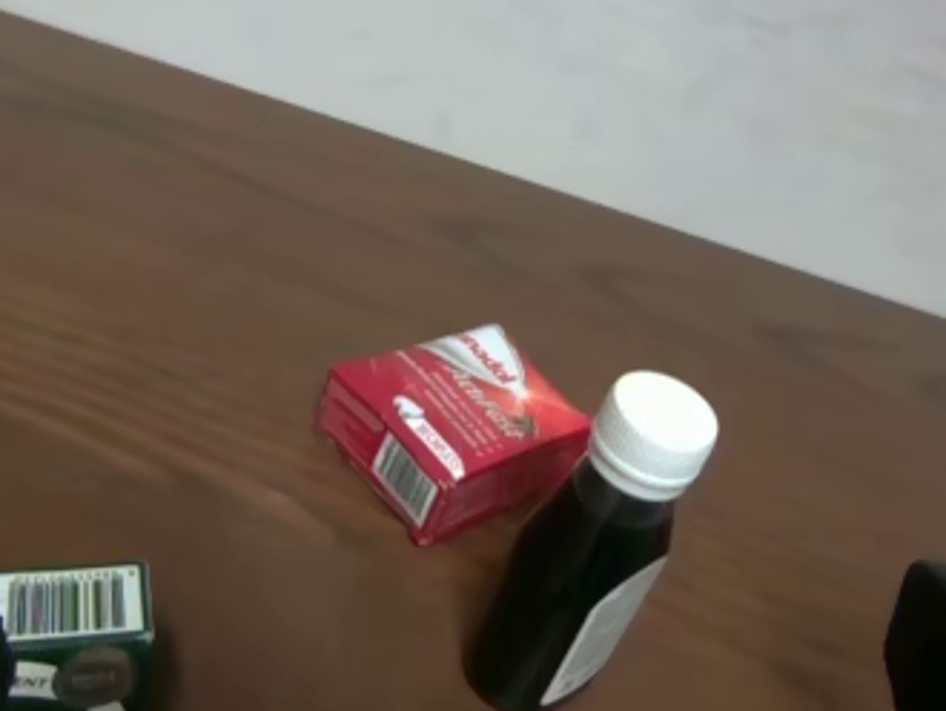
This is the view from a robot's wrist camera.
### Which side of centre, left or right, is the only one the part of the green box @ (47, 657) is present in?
left

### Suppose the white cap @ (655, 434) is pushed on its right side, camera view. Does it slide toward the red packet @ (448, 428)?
yes

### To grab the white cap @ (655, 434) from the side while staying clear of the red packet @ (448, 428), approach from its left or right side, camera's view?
right

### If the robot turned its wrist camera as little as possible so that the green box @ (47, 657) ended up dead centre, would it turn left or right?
left

